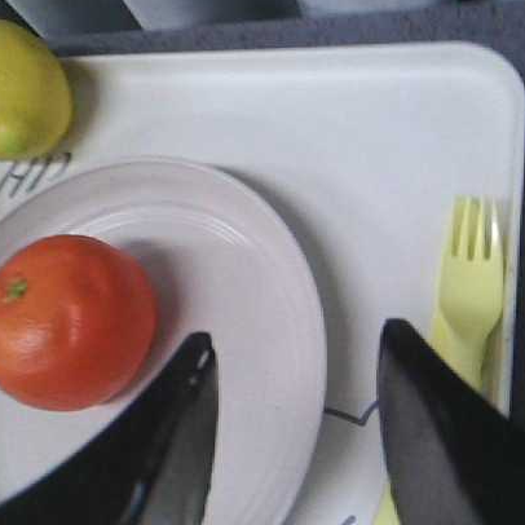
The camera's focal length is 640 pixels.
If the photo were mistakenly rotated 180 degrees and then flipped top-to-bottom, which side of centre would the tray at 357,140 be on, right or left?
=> left
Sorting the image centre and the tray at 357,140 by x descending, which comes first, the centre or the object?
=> the object
